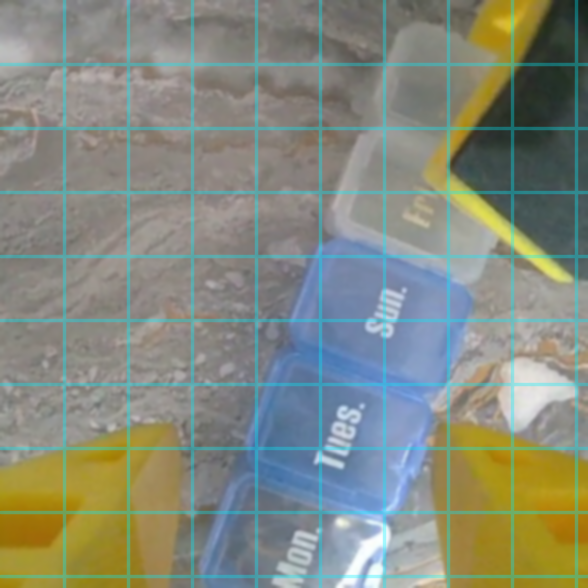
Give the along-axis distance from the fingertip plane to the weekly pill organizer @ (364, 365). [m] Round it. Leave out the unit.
0.05
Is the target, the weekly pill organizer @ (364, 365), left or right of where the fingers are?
right
